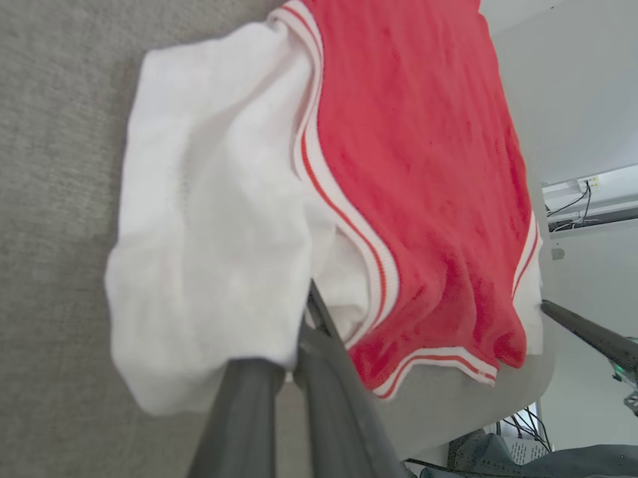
**Question:** Is pixel <107, 367> less than 200 mm from the camera? (Y/N)
**Answer:** Y.

**Question:** Is the sleeve seen at <215, 228> in excess of 70 mm from the lens? (Y/N)
**Answer:** Y.

**Question:** Taking 200 mm as the threshold, is pixel <95, 162> beyond it from the camera? (Y/N)
**Answer:** N.

**Question:** Depth check: is pixel <441, 168> in front of pixel <134, 113> from the camera's point of view? (Y/N)
**Answer:** N.

**Question:** What's the range from the camera to pixel <353, 301>?
**Answer:** Roughly 143 mm from the viewpoint.

**Question:** Quick check: how far is pixel <134, 113> from the sleeve seen at <215, 228>?
**Answer:** 41 mm or so.

**Question:** From where this photo was taken, how far away is pixel <431, 39>?
**Answer:** Maybe 219 mm.

